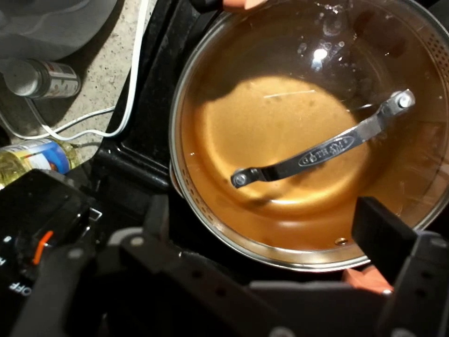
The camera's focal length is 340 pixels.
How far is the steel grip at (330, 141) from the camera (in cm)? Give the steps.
Physical size ≈ 13.5 cm
Endpoints: (237, 188), (415, 99)
Size in the image = √((415 − 237)² + (188 − 99)²) = 199 px
Depth = focal length × physical size / size in the image = 340 × 13.5 / 199 = 23.1 cm
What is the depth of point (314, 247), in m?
0.308
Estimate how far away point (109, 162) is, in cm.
43.6
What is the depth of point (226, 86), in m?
0.387
